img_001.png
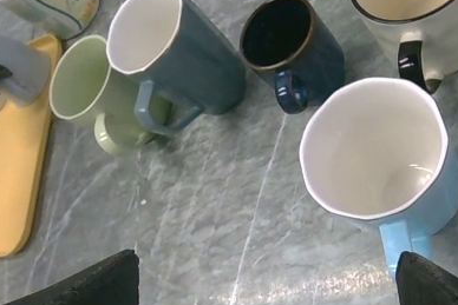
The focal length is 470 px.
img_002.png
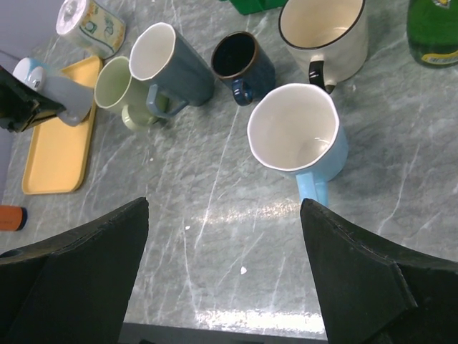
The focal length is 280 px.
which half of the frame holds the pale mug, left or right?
Right.
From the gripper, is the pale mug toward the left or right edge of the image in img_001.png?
Left.
